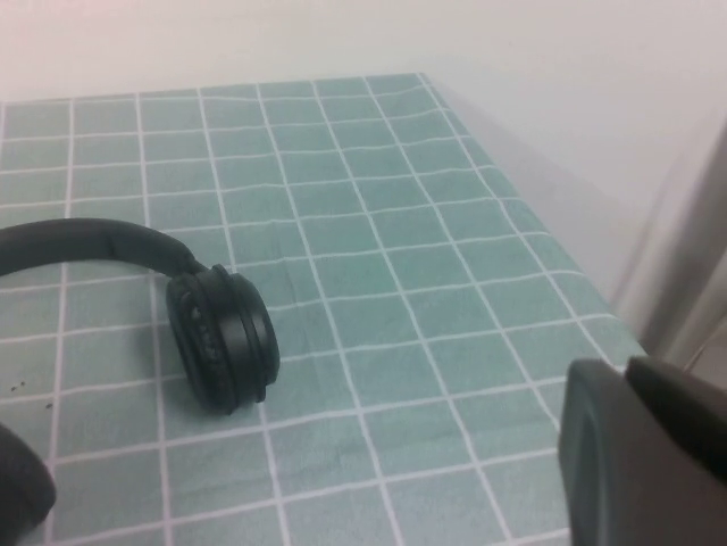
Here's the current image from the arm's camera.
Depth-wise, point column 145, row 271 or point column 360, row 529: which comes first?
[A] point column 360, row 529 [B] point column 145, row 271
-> [A]
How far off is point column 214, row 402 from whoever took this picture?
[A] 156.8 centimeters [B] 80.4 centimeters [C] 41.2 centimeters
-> [C]
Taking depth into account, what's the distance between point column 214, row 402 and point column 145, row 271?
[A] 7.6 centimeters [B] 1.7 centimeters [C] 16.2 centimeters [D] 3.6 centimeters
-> [C]
